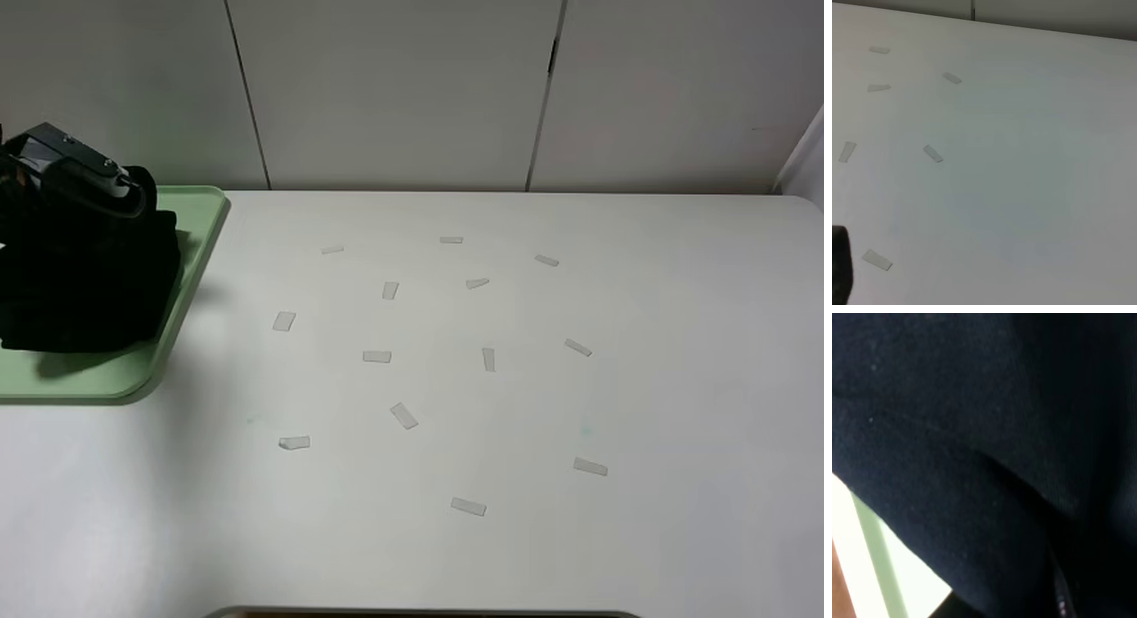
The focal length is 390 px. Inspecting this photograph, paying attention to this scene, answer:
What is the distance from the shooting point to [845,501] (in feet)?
0.82

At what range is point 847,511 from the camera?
0.25 metres

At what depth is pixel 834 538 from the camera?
0.25 meters

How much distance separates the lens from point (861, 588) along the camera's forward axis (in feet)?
0.81

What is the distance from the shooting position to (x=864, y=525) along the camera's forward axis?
238mm

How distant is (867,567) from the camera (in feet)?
0.80

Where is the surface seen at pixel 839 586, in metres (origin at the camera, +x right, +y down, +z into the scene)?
(-0.093, 0.078, 0.256)

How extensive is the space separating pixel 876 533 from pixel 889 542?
10 mm

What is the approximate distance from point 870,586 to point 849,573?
0.064 feet

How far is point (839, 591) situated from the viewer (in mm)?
256

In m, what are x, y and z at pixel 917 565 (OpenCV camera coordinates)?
(-0.038, 0.057, 0.224)

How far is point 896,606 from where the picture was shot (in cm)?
23.3

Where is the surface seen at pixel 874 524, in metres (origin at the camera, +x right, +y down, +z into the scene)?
(-0.065, 0.035, 0.235)

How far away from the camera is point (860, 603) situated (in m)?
0.25
